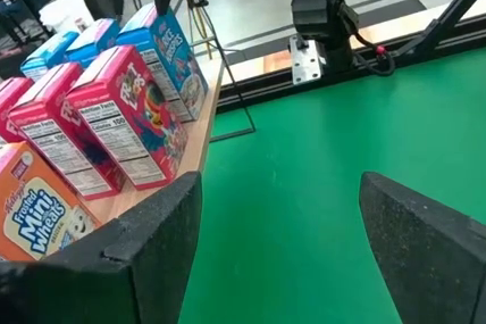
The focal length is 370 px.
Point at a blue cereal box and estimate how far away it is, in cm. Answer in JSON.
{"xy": [150, 32], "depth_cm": 37.0}
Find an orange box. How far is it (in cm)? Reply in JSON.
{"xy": [7, 215], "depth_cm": 23.5}
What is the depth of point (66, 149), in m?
0.337
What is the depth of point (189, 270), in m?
0.092
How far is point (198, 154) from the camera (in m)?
0.385
